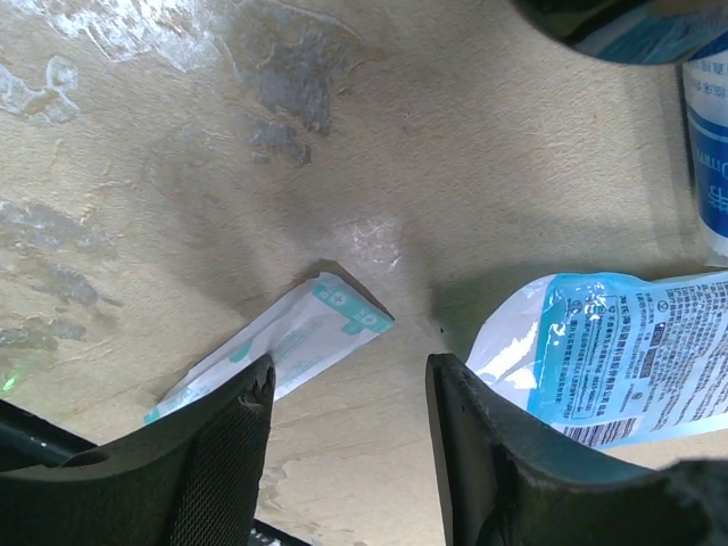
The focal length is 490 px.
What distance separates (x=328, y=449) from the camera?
20.1cm

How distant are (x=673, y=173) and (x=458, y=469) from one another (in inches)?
3.82

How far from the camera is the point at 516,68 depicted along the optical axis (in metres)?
0.11

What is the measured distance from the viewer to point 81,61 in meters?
0.10

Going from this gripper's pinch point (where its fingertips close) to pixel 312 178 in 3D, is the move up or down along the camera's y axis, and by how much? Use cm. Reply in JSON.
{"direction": "up", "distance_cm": 5.0}

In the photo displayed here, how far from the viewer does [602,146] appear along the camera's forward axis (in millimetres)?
121

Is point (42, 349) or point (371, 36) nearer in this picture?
point (371, 36)

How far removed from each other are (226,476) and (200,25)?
8.9cm

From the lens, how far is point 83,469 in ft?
0.21

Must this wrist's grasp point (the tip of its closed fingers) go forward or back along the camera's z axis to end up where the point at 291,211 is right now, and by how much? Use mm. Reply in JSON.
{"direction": "back", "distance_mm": 19}

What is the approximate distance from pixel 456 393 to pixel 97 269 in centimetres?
10.3

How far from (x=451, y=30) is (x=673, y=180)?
0.248 feet

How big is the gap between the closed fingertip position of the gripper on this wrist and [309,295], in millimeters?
27

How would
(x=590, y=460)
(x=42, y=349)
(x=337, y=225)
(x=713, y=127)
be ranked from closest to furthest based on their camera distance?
(x=590, y=460), (x=713, y=127), (x=337, y=225), (x=42, y=349)

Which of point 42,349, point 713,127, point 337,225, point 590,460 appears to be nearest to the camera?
point 590,460

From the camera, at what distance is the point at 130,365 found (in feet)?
0.54

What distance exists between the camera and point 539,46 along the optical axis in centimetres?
10.6

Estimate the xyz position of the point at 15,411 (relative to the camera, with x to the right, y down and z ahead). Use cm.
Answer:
(-12.2, 4.8, 17.5)

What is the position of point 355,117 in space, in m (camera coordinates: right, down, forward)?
(-0.002, -0.036, 0.114)

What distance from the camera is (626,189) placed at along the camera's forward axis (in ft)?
0.42

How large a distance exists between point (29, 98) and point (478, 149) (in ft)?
0.33

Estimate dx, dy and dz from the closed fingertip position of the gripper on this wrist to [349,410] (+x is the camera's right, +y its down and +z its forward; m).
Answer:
(-0.004, 0.025, 0.036)

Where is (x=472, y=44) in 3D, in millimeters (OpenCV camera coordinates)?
(24, -49, 105)

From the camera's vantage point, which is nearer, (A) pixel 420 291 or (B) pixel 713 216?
(B) pixel 713 216

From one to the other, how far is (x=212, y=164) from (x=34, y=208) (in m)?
0.05

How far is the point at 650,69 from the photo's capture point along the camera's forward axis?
0.359 ft
